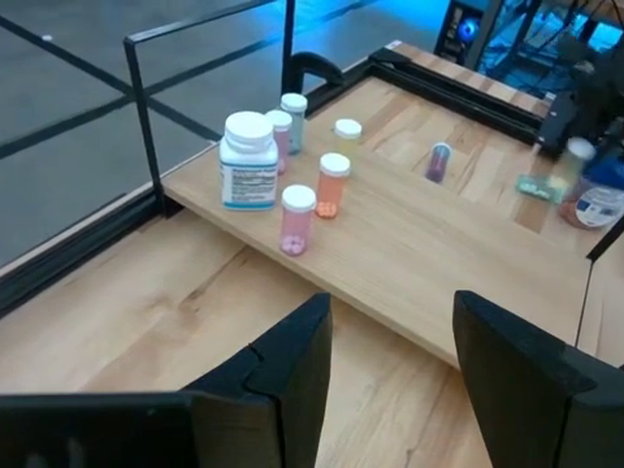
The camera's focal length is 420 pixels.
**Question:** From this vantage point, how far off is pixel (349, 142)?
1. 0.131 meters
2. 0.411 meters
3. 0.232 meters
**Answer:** 2. 0.411 meters

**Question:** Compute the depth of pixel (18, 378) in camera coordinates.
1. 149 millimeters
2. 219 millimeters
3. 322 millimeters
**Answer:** 3. 322 millimeters

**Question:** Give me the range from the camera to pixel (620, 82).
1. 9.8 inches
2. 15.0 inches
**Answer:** 2. 15.0 inches

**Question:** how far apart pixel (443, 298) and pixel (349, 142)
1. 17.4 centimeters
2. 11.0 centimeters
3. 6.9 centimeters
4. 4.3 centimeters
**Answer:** 1. 17.4 centimeters

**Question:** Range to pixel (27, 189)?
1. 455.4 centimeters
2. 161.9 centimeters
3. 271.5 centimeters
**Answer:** 2. 161.9 centimeters

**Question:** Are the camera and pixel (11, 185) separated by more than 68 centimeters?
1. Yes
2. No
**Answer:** 1. Yes

